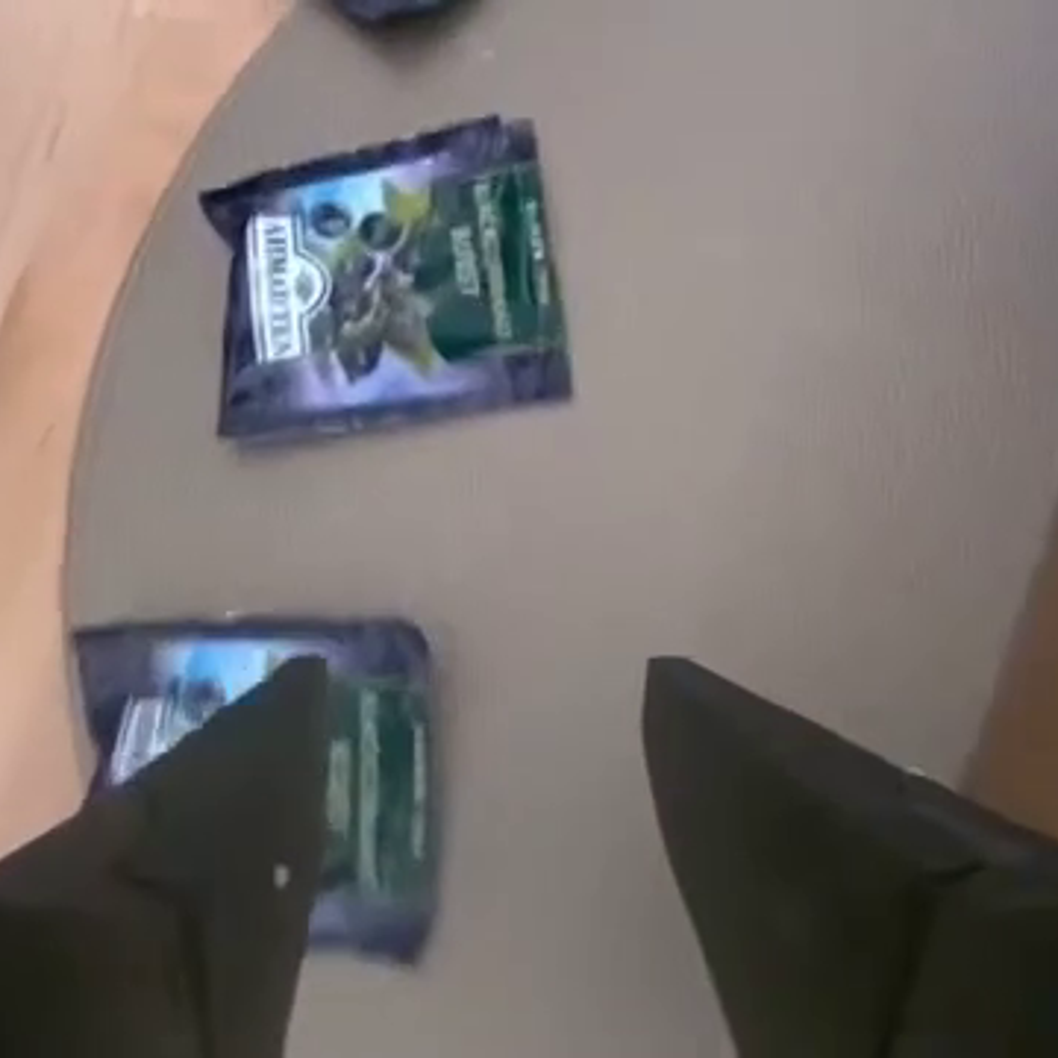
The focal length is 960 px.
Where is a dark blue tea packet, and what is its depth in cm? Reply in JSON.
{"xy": [392, 292], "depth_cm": 20.6}
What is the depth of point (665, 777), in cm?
9.9
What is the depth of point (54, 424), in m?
0.227
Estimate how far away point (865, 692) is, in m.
0.172
